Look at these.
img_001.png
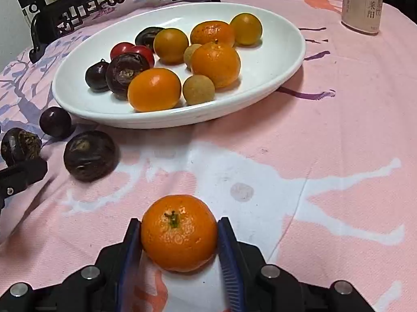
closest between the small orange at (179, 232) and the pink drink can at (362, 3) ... the small orange
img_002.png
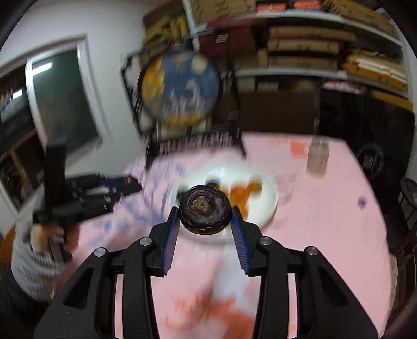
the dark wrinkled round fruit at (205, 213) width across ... 1.5 in
